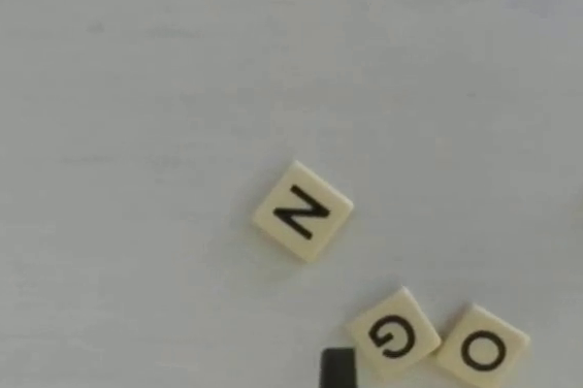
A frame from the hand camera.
| estimated width of the tile located at (301, 213) | 1.9 cm. |
